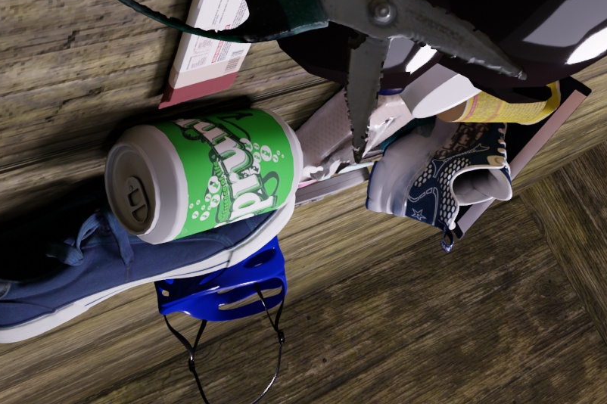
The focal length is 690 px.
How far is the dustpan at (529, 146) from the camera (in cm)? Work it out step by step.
Endpoints: (586, 85), (455, 232)
True size ≈ 27.0 cm
Apparent size = √((586 − 455)² + (232 − 85)²) = 197 px
Distance from the camera = focal length × true size / apparent size = 690 × 27.0 / 197 = 94.6 cm
